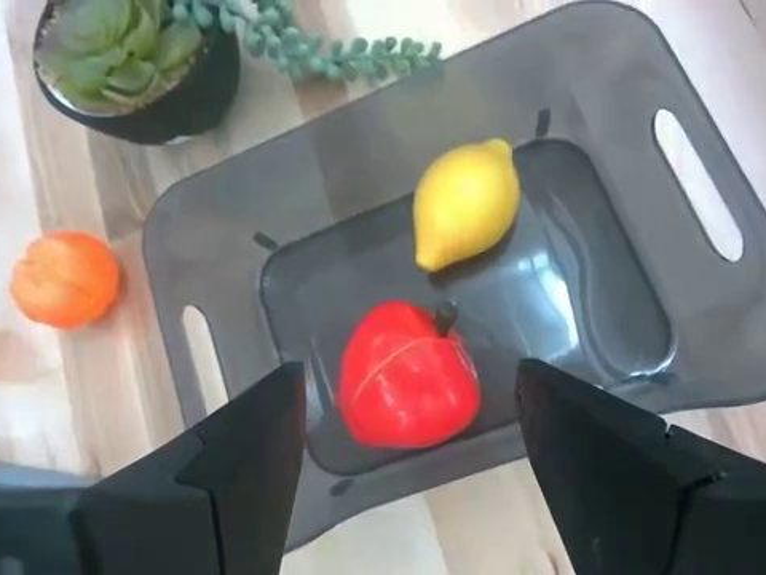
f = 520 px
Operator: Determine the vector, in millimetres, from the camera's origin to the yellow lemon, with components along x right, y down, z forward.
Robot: (43, -36, 212)
